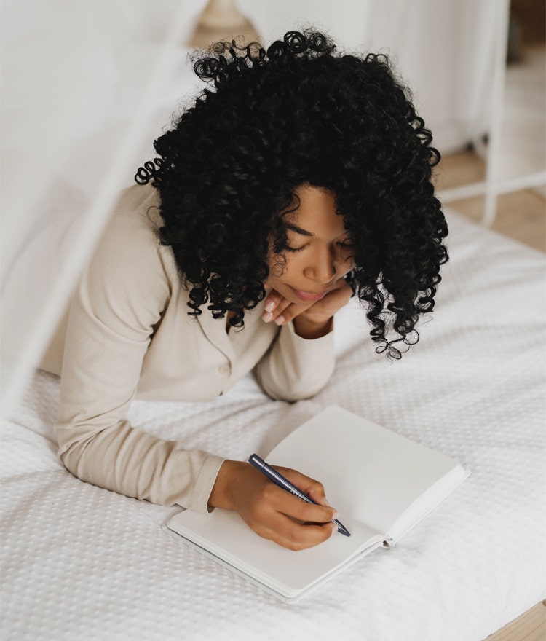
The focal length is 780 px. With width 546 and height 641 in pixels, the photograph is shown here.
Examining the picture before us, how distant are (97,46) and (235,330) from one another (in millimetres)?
491

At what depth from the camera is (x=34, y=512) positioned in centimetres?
97

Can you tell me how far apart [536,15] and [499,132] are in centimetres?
36

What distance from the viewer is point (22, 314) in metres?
0.80

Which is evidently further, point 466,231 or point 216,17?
point 216,17

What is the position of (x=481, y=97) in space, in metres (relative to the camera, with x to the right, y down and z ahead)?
(0.79, -0.85, 2.97)

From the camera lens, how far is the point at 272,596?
88 cm

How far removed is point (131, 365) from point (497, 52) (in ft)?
5.86

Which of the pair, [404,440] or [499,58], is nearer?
[404,440]

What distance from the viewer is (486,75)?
293cm

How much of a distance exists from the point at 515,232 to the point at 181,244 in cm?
175

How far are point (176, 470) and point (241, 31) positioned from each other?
146 cm

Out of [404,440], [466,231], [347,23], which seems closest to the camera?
[404,440]

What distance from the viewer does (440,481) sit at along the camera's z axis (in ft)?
3.46

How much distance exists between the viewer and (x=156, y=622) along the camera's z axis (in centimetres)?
83

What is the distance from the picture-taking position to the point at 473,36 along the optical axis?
112 inches

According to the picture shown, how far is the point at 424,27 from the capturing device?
108 inches

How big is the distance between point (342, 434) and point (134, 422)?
32 cm

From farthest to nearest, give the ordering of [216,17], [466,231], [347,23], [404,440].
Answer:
[347,23] → [216,17] → [466,231] → [404,440]

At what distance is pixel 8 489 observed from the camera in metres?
1.02

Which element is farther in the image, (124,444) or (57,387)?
(57,387)

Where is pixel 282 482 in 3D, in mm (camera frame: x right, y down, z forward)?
(12, 190, 915)

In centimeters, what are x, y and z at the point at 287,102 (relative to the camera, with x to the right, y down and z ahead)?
(2, -24, 87)
